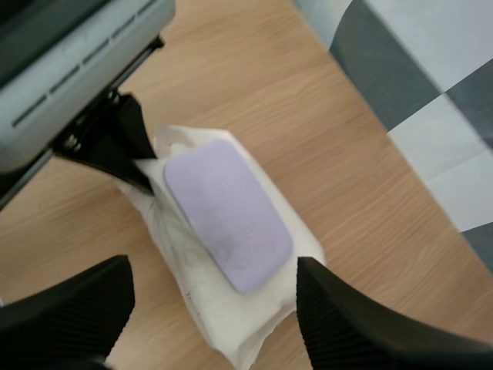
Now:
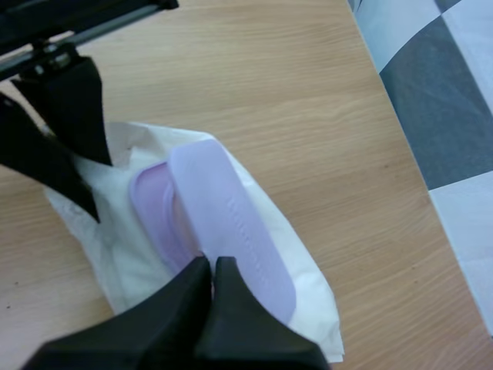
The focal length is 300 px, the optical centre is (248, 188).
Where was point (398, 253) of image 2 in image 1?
[372, 186]
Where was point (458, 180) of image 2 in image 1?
[407, 118]
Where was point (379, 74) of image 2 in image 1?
[329, 48]
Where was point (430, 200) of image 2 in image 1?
[390, 139]
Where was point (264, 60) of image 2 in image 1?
[231, 63]
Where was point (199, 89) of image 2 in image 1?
[187, 99]
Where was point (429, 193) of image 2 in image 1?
[388, 134]
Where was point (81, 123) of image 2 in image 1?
[128, 141]
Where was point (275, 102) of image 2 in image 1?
[247, 94]
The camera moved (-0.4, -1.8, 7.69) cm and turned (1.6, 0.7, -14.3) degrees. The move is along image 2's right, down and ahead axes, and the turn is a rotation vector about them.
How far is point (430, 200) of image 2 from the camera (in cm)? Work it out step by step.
In image 1: (390, 139)
Lens distortion: small
Without the rotation = (390, 139) rotated by (-1.6, -0.7, 14.3) degrees = (392, 184)
Disparity in x = 392 − 430 = -38 px
Pixels from centre = 392 − 248 = 144 px
Depth = (focal length × move right − pixels from centre × move ahead) / disparity = (300 × (-0.4) − 144 × 7.69) / (-38) = (-120 − 1107.36) / (-38) = -1227.36 / (-38) = 32.3 cm
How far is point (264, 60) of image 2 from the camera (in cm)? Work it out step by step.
In image 1: (231, 63)
Lens distortion: small
Without the rotation = (231, 63) rotated by (-1.6, -0.7, 14.3) degrees = (258, 72)
Disparity in y = 72 − 60 = 12 px
Pixels from centre = 72 − 188 = -116 px
Depth = (focal length × move down − pixels from centre × move ahead) / disparity = (300 × (-1.8) − (-116) × 7.69) / 12 = (-540 − (-892.04)) / 12 = 352.04 / 12 = 29.3 cm
